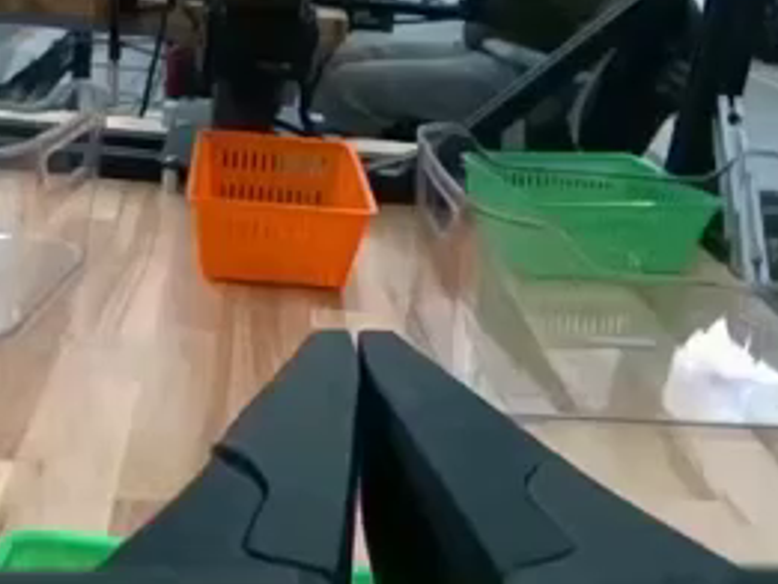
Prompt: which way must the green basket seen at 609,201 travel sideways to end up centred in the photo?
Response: left

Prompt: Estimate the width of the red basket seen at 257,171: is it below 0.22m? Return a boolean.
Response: true

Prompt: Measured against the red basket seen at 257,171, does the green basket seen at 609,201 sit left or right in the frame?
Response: right

